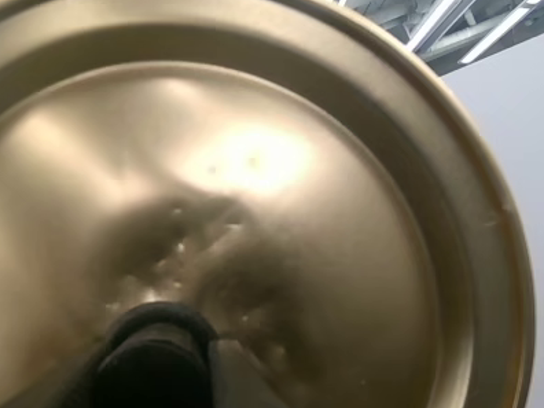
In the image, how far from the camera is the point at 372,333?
0.152 meters

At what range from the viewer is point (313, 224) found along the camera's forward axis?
0.151 meters

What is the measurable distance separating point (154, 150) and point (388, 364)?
8.9 cm

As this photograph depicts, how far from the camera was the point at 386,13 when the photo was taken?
5063 millimetres

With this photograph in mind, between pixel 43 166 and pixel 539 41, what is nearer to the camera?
pixel 43 166

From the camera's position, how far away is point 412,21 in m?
5.070

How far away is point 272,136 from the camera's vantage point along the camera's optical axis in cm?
15.1

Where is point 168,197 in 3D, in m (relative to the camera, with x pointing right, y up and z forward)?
(-0.028, 0.002, 0.145)

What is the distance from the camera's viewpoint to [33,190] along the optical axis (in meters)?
0.142

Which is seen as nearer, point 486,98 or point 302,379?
point 302,379

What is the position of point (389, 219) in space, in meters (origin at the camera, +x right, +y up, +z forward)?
(0.033, -0.004, 0.154)

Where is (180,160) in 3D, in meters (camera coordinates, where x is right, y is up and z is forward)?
(-0.025, 0.012, 0.146)

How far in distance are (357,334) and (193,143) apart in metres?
0.071

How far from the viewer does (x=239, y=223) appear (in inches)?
5.82

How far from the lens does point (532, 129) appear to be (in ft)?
1.839

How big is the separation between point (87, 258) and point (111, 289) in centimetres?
1.1

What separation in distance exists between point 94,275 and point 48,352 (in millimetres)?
25

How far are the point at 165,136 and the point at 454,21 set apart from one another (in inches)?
211.84

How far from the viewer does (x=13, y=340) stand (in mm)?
139

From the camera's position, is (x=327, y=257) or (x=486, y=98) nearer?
(x=327, y=257)
